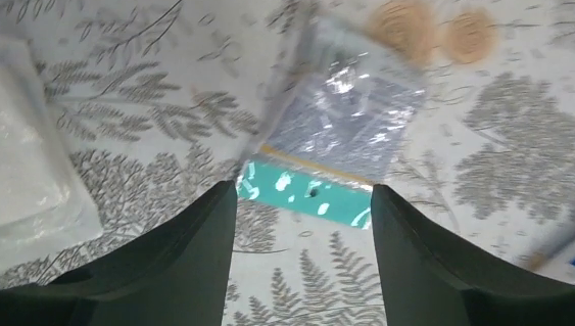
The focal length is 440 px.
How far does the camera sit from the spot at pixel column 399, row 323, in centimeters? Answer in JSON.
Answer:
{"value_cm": 10.2}
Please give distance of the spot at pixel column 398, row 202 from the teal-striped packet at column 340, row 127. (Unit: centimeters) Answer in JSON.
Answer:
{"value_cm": 10.5}
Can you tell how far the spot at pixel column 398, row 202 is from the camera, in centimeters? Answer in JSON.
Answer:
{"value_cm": 12.2}
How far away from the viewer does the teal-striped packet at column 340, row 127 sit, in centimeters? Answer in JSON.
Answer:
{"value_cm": 22.2}
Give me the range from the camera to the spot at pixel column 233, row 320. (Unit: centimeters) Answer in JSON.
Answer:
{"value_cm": 24.8}
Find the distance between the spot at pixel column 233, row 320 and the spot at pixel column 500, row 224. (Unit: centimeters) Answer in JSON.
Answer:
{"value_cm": 17.4}
